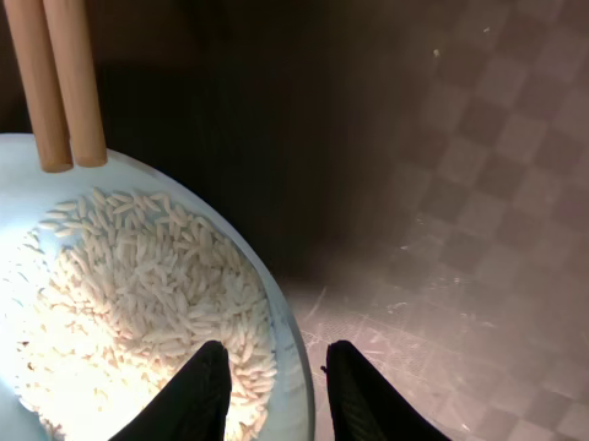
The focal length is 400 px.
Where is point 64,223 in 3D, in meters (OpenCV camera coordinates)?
(-0.073, 0.001, 0.121)

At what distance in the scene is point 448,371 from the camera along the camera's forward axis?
135 millimetres

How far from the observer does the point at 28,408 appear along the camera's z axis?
5.02 inches

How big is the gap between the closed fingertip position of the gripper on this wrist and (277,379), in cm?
2.2

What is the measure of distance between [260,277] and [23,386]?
9.0 centimetres

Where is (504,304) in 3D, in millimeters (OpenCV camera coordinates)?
(67, 27, 130)

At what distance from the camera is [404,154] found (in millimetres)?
122

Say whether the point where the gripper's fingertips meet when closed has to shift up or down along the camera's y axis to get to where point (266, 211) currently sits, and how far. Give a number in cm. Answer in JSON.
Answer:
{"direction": "up", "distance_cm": 3.7}

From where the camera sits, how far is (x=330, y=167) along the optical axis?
123mm

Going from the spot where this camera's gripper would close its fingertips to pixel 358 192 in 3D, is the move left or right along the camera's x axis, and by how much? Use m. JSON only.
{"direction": "right", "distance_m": 0.026}

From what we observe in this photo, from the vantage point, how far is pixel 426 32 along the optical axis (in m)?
0.116

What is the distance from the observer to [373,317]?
0.131 meters

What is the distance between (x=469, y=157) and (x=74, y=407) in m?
0.145

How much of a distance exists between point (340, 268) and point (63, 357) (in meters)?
0.092

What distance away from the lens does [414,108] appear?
0.120 m

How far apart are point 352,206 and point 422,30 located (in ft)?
0.179

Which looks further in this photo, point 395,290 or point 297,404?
point 395,290

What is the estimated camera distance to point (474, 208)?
4.92 inches

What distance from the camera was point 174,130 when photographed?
0.121 metres

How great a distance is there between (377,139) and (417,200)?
0.023 metres

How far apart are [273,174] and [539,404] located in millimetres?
117

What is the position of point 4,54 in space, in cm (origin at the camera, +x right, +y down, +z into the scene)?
(-8.9, -5.1, 11.6)

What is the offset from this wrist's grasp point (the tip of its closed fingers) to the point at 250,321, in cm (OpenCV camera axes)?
(-0.7, -0.4, 2.1)
